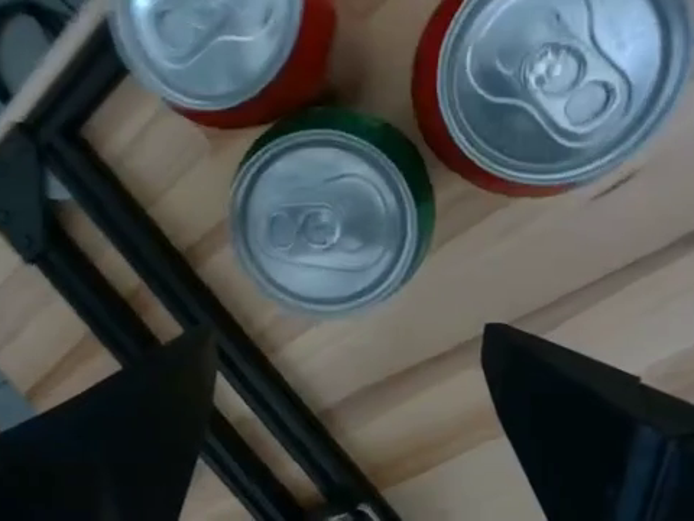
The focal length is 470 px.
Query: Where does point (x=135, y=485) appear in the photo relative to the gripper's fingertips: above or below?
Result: Below
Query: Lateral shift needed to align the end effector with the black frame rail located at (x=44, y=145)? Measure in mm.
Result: left 157
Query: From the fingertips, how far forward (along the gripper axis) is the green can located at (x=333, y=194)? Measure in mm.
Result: 32
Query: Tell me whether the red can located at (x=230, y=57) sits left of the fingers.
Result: Yes
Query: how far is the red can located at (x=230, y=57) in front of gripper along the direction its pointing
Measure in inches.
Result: 1.6
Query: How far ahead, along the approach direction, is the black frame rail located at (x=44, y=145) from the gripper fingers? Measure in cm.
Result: 17.3
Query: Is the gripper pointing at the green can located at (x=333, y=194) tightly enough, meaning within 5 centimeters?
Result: Yes
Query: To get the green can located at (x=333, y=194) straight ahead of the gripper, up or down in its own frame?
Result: up
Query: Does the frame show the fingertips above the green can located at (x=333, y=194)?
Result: No
